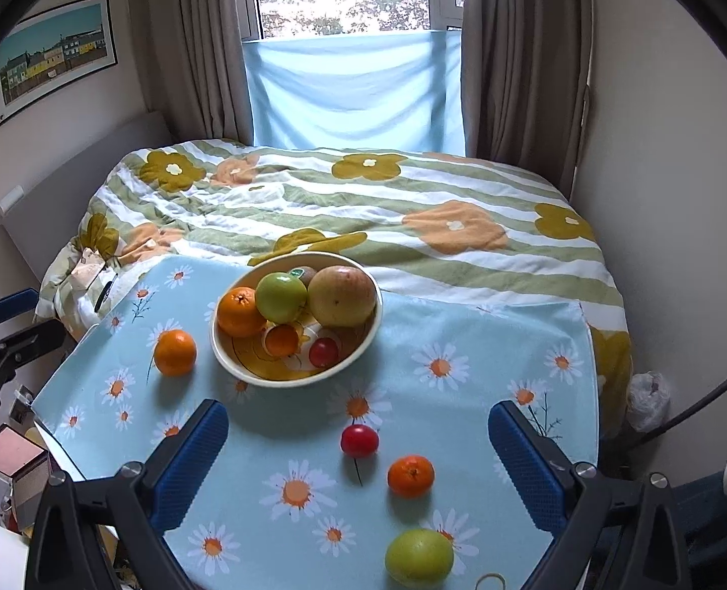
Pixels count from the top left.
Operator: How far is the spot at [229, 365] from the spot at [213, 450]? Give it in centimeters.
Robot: 21.4 centimetres
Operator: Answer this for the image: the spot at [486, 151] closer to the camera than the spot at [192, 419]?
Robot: no
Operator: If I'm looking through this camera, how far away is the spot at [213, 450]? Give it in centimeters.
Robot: 8.8 centimetres
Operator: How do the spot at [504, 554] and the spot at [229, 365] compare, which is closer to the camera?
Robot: the spot at [504, 554]
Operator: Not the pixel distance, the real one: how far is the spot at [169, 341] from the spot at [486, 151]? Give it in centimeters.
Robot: 144.7 centimetres
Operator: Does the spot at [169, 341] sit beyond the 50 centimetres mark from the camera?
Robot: no
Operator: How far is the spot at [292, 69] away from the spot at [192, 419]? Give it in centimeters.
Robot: 167.6 centimetres
